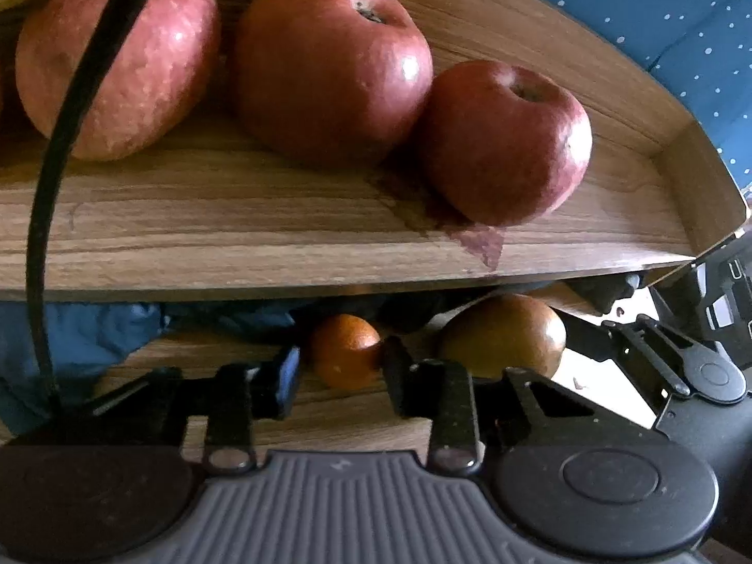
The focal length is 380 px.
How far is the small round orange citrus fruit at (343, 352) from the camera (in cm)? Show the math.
Actual size ≈ 3.1 cm
Opposite edges: (343, 389), (345, 314)
Size in the image = √((345 - 343)² + (389 - 314)²) = 75 px
Depth = focal length · actual size / size in the image = 380 · 3.1 / 75 = 15.7 cm
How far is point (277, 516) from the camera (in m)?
0.045
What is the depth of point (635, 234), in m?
0.198
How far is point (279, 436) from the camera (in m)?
0.151
